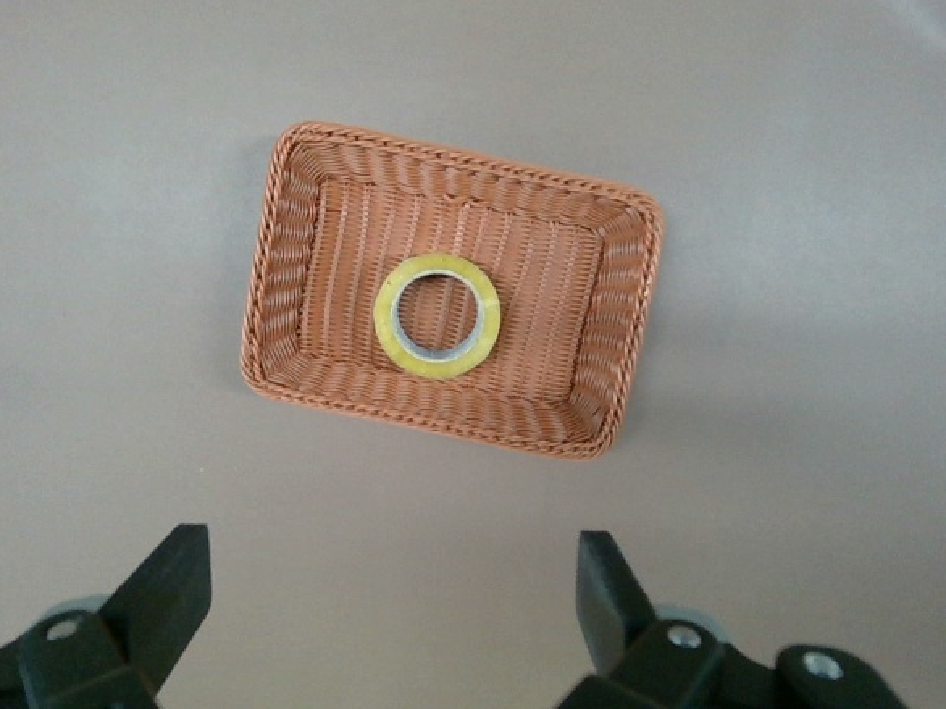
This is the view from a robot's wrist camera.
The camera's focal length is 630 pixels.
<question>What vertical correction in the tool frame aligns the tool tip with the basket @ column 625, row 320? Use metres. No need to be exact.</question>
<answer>Up by 0.03 m.</answer>
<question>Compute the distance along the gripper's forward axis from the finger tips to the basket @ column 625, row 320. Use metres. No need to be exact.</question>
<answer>0.40 m.</answer>
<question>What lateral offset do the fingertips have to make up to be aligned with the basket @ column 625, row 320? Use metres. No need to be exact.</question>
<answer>Right by 0.18 m.</answer>
